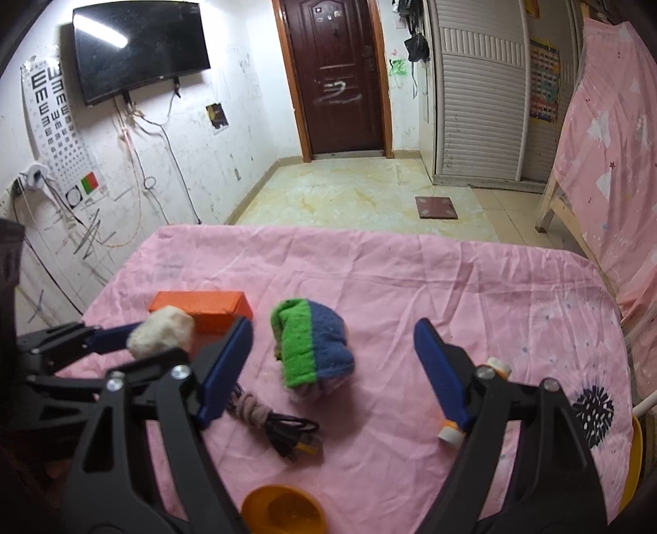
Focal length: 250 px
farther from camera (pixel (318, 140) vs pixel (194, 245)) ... pixel (318, 140)
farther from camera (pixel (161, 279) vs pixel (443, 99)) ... pixel (443, 99)
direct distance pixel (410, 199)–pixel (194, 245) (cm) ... 166
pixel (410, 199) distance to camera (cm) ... 171
